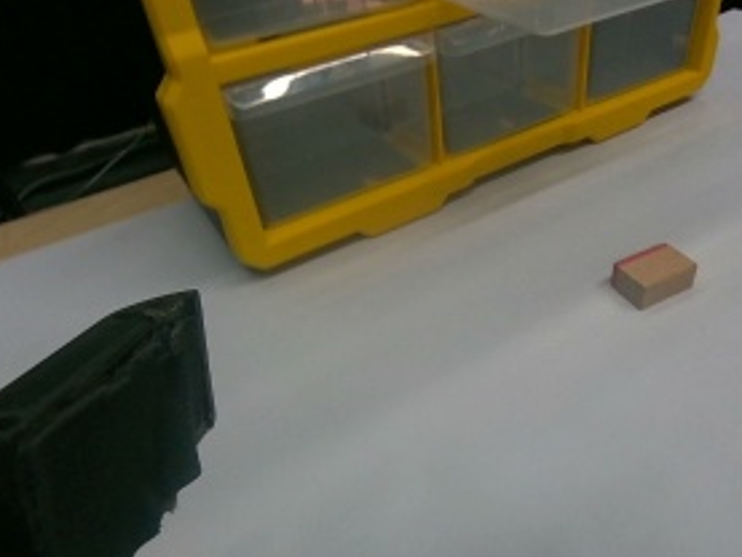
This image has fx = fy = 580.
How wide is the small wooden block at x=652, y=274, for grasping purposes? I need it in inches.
1.1 in
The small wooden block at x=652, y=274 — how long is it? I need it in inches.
1.5 in
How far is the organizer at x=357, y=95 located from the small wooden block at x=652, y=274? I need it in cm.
17.9 cm
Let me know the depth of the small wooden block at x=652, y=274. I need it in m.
0.291 m
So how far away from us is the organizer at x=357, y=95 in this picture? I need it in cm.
30.9 cm
